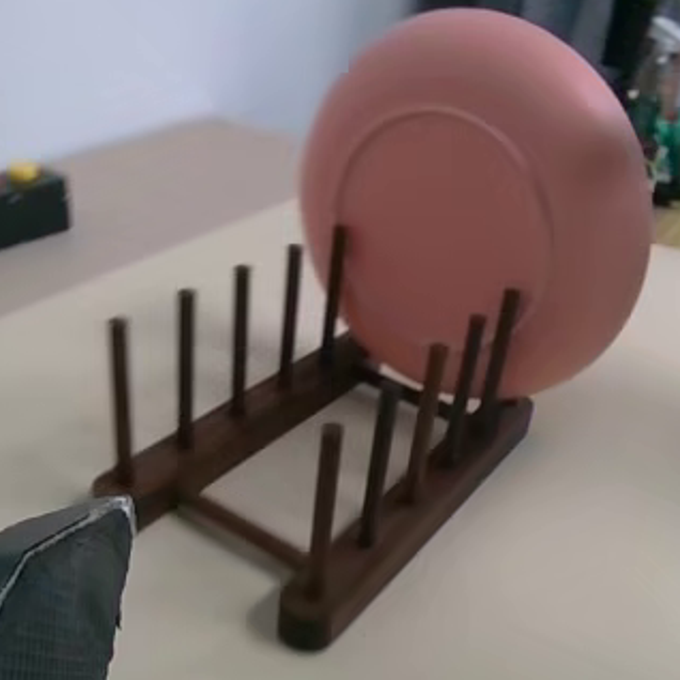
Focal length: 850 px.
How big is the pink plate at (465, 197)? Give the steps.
Real size ≈ 17.3 cm
Endpoints: (301, 167), (648, 232)
Size in pixels = √((648 − 301)² + (232 − 167)²) = 353 px
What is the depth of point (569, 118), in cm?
35.2
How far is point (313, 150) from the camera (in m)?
0.422
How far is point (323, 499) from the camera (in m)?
0.317
